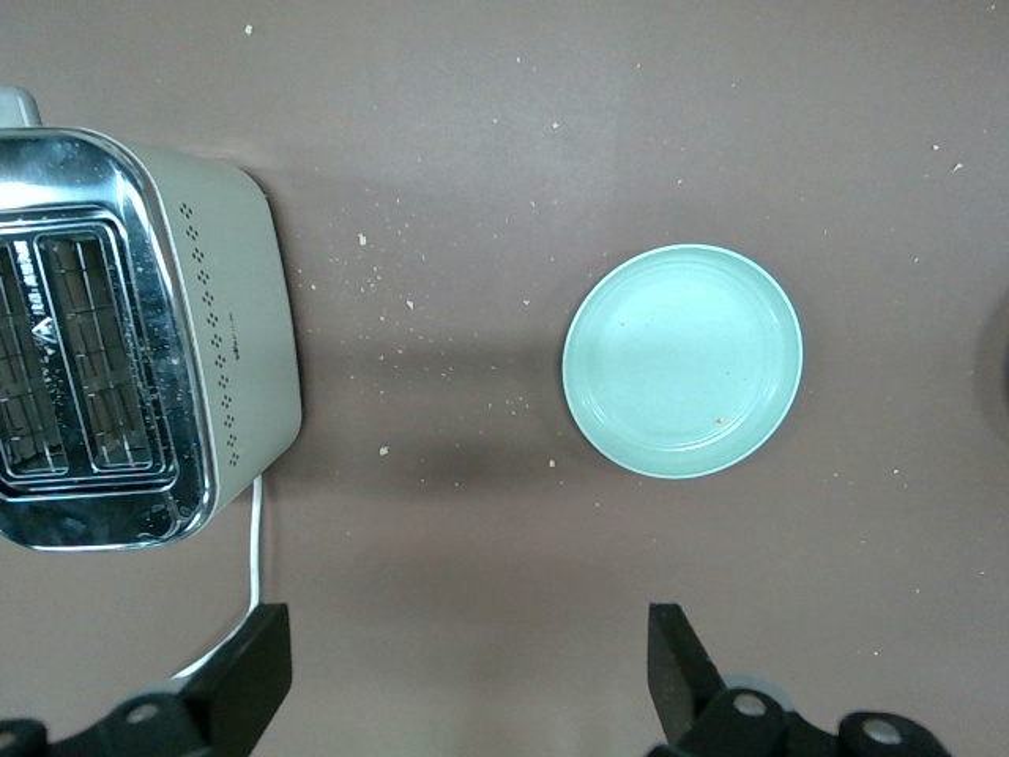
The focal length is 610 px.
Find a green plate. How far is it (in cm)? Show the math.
Pixel: (685, 343)
Edges: (563, 361), (801, 361)
Span in the image = 801 - 563 = 238 px
Physical span ≈ 20.0 cm
Distance = focal length · physical span / span in the image = 610 · 20.0 / 238 = 51.3 cm
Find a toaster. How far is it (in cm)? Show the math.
Pixel: (152, 398)
Edges: (150, 147), (150, 544)
Span in the image = 544 - 147 = 397 px
Physical span ≈ 23.7 cm
Distance = focal length · physical span / span in the image = 610 · 23.7 / 397 = 36.4 cm
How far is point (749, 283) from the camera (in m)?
0.500
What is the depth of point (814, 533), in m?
0.568
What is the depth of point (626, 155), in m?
0.489
